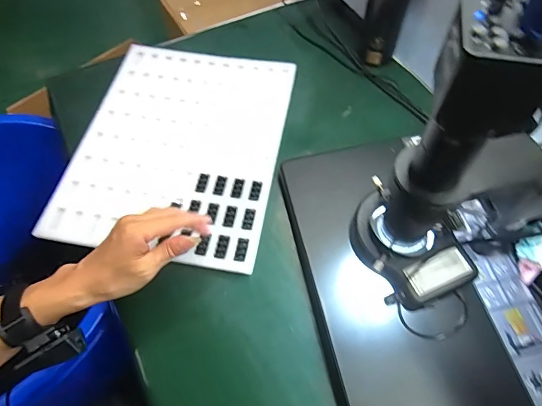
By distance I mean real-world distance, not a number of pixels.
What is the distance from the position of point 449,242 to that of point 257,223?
9.84 inches

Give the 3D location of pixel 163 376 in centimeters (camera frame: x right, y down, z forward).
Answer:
(-12.7, 20.4, 46.8)

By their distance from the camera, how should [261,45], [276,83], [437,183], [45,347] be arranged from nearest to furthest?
[437,183] < [45,347] < [276,83] < [261,45]

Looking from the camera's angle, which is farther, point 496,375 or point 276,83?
point 276,83

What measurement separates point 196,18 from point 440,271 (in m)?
0.929

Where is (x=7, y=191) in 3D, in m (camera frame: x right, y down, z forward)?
(-0.519, -0.023, 0.784)

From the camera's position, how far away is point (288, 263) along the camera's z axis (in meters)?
0.520

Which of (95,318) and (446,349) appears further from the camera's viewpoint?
(95,318)

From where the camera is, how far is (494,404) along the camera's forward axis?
1.350 ft

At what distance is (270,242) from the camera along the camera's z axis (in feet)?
1.736

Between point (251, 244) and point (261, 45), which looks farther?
point (261, 45)

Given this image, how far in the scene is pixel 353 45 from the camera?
710mm

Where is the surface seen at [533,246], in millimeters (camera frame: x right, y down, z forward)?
(308, 51, 467)

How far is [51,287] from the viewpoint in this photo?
0.415 meters

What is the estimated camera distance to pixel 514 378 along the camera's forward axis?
421mm

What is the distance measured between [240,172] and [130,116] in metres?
0.217

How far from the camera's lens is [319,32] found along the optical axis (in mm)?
740

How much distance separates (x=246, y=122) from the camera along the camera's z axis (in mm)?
626

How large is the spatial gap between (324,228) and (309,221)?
0.024 meters

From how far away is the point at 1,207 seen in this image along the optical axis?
0.787 m

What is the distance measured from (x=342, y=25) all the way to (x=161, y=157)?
0.421 meters

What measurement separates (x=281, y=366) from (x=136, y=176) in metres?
0.334

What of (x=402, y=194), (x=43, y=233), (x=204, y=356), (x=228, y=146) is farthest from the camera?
(x=228, y=146)
